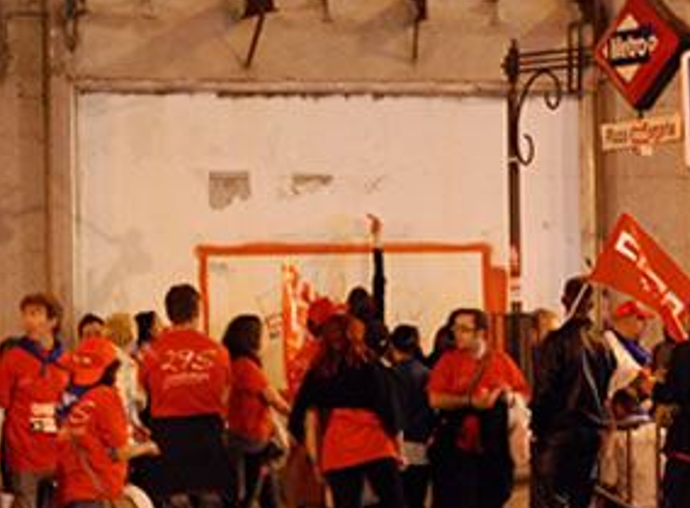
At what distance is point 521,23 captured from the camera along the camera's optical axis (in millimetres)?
28815

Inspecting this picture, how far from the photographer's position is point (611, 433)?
22463 mm

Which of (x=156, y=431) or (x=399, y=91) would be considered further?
(x=399, y=91)

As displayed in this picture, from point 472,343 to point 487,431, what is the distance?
58 cm

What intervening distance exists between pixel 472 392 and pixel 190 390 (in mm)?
1834

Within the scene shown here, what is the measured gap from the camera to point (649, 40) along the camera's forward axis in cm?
2329

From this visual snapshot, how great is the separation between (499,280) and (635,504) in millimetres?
5968

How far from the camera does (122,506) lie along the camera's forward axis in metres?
18.3

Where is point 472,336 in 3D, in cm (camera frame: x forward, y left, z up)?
(2142, -77, -50)

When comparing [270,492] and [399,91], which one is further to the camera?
[399,91]

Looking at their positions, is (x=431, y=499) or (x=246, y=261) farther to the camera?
(x=246, y=261)

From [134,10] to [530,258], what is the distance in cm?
392

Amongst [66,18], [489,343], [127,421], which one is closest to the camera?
[127,421]

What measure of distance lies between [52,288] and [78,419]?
8782 mm

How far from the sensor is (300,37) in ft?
92.3

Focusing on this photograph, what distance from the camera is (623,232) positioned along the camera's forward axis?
23.6 meters

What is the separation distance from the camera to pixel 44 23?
88.8 ft

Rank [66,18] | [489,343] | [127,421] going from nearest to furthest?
[127,421]
[489,343]
[66,18]

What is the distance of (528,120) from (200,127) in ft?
9.57

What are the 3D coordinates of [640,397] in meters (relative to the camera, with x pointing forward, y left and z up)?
(22.80, -1.89, -0.92)

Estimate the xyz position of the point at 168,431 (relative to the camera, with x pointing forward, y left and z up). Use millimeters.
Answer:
(20542, 1022, -1029)

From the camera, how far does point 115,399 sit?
18.3m

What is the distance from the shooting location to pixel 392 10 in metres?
28.4
